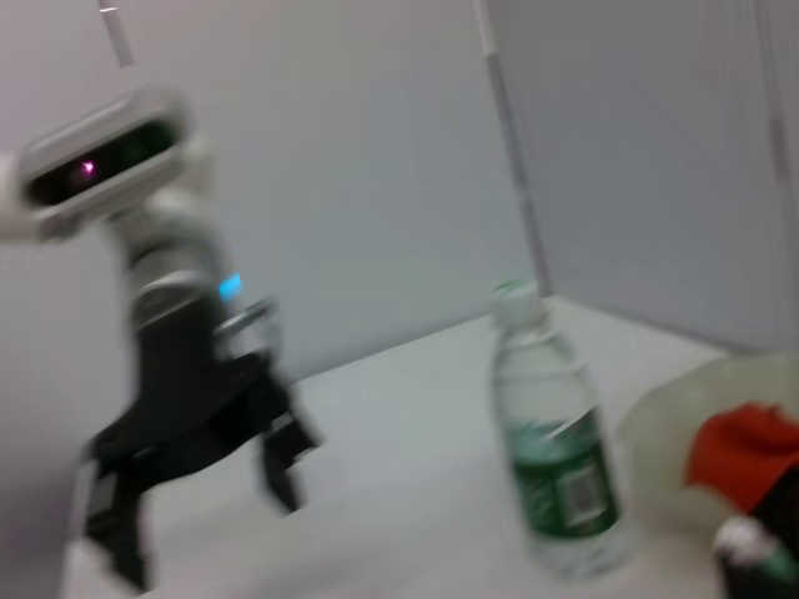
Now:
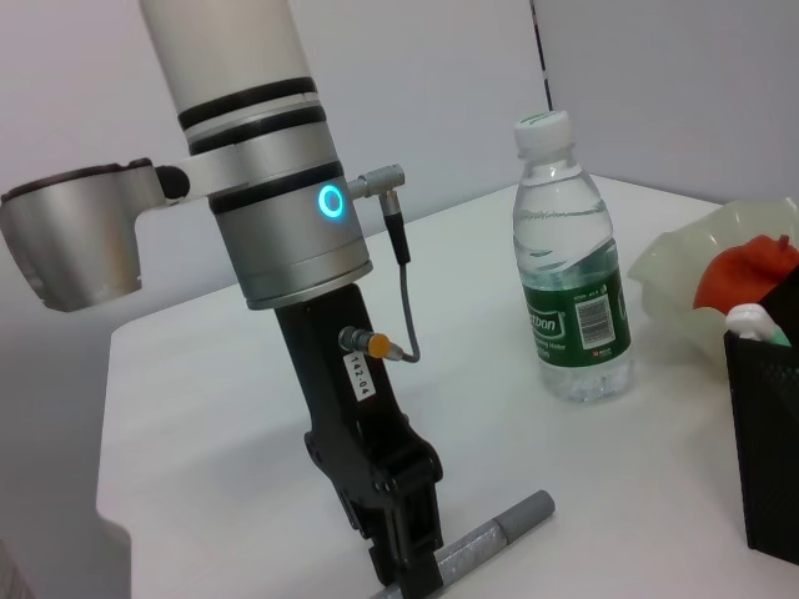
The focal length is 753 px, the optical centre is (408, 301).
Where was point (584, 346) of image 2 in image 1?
[574, 518]
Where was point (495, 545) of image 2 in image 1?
out of view
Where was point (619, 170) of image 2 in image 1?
[608, 304]
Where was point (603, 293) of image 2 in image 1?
[590, 463]
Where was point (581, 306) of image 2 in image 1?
[568, 477]
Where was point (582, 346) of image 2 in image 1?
[572, 518]
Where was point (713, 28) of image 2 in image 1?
[692, 177]
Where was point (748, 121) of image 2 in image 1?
[732, 267]
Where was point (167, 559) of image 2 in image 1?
out of view
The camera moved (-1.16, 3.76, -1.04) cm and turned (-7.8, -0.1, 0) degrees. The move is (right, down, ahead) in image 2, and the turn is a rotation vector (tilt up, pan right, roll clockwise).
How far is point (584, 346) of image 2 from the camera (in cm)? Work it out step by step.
Match in image 1: (574, 518)
Lens distortion: small
Corrected for the turn = (574, 518) rotated by (7.8, 0.1, 0) degrees = (571, 411)
Shift in y = 411 − 346 = 65 px
Pixels from centre = 411 − 301 = 110 px
Depth = (focal length × move down − pixels from centre × move ahead) ÷ shift = (753 × 3.76 − 110 × (-1.04)) ÷ 65 = (2831.28 − (-114.4)) ÷ 65 = 2945.68 ÷ 65 = 45.3 cm
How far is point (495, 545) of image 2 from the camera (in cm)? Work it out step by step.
Match in image 1: out of view, so can't triangulate
Depth by eye ≈ 37.9 cm
